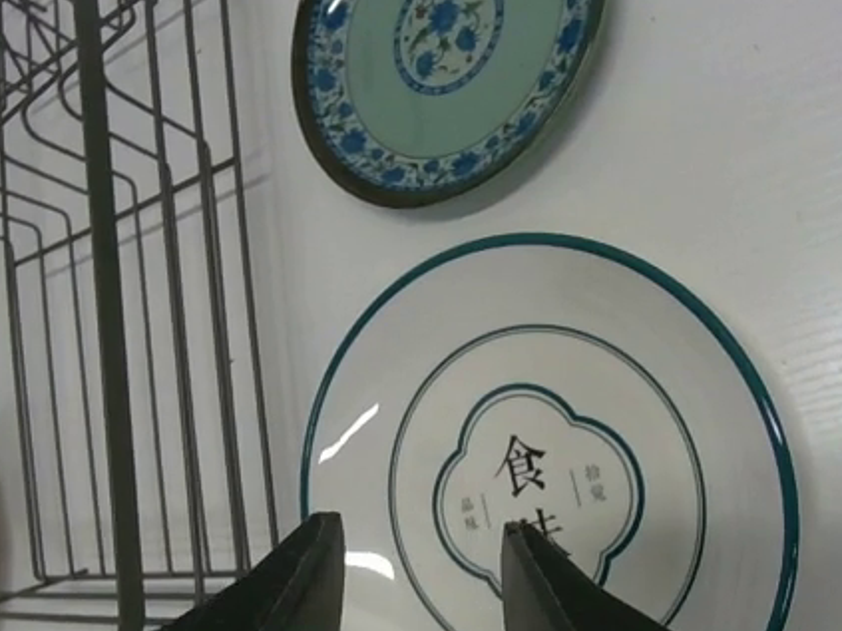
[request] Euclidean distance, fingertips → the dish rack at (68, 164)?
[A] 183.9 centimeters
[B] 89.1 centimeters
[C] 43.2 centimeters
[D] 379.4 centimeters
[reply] C
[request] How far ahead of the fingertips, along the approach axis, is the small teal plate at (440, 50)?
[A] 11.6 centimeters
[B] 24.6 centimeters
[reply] B
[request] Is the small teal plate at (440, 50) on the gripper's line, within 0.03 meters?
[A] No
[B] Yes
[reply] B
